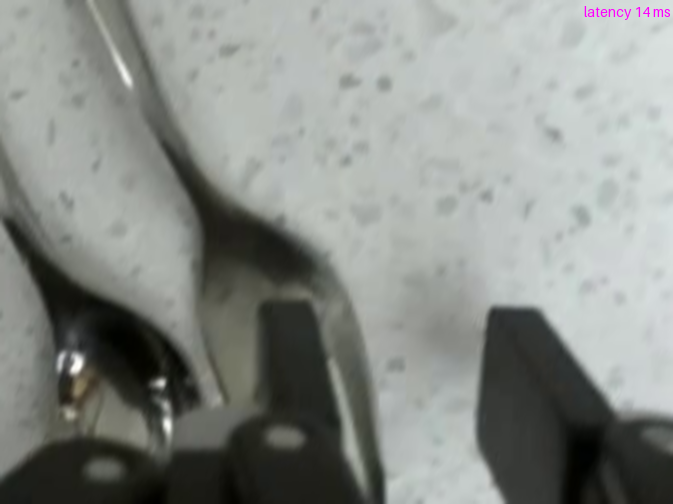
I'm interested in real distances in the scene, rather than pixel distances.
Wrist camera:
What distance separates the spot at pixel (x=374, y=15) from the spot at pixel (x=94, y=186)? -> Approximately 5.8 cm.
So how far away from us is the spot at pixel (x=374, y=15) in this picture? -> Approximately 19.4 cm.
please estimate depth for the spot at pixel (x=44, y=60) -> Approximately 21.7 cm.
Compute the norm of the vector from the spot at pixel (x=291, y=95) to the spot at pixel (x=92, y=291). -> Approximately 5.0 cm.
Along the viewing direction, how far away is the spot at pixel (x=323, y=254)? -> Approximately 19.7 cm.
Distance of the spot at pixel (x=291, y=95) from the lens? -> Approximately 19.9 cm.
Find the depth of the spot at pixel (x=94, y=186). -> Approximately 21.3 cm.
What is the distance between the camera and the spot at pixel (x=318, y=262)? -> Approximately 19.7 cm.
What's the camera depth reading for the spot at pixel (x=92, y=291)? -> Approximately 21.3 cm.
